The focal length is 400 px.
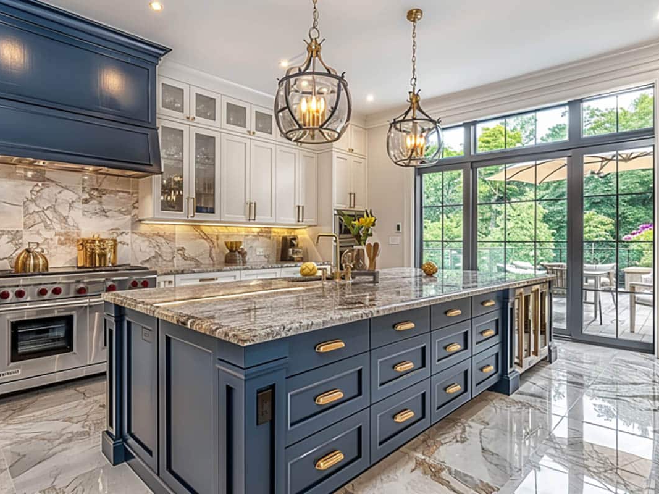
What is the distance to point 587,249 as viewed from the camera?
437 cm

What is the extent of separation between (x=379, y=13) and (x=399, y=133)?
1.00 metres

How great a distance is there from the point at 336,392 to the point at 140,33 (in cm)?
346

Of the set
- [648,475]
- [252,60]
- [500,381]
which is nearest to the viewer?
[648,475]

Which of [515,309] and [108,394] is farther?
[515,309]

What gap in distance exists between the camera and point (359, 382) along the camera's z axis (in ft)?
5.76

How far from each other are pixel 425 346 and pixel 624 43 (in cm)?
371

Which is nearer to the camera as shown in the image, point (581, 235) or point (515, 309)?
point (515, 309)

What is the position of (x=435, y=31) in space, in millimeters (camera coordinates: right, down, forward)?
(916, -1861, 3510)

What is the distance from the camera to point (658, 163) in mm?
3871

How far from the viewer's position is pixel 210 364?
142 cm

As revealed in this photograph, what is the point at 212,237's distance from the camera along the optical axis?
15.7ft

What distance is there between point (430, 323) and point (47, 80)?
332 centimetres

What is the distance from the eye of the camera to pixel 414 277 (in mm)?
3080

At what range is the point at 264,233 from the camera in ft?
17.5

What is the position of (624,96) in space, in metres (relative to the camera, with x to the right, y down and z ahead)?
(2.98, -1.53, 4.18)

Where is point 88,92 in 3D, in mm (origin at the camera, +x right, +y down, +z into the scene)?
(-1990, -1274, 3255)

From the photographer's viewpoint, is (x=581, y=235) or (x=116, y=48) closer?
(x=116, y=48)

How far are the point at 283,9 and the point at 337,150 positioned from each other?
7.98 ft

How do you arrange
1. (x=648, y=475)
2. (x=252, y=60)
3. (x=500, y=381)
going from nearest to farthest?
(x=648, y=475) < (x=500, y=381) < (x=252, y=60)

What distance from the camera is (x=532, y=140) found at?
15.5 feet

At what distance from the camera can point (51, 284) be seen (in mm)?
2976

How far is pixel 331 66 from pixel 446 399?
11.2 ft
